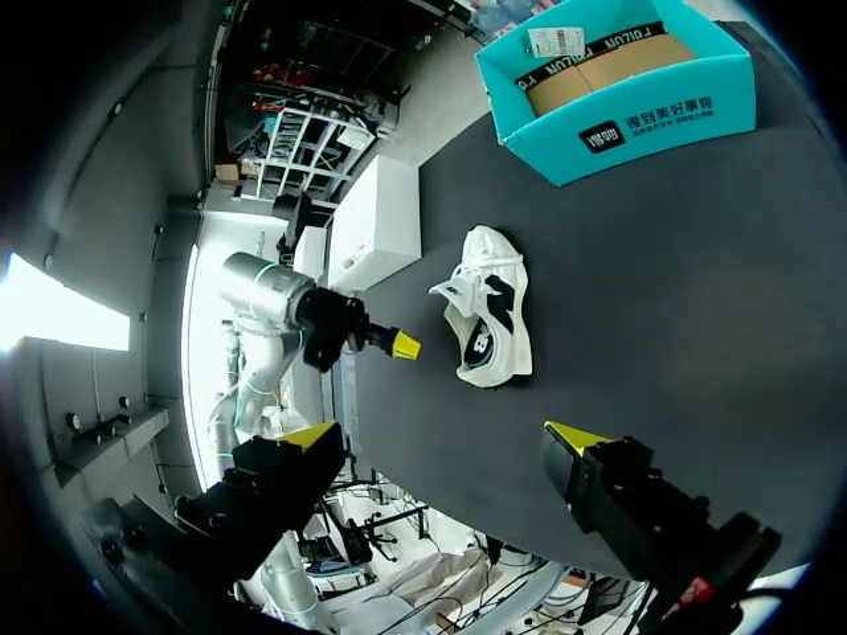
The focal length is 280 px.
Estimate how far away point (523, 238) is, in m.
0.466
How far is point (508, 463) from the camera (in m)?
0.468
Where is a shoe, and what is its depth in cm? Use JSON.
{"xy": [490, 324], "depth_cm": 41.7}
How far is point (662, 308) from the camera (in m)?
0.283
